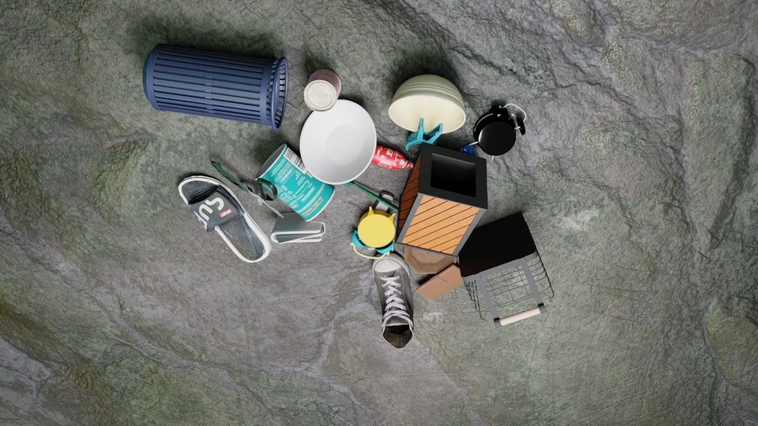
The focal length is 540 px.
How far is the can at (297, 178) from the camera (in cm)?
117.4
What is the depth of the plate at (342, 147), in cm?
113.1
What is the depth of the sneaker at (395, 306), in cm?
132.3
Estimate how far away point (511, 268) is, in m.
1.133
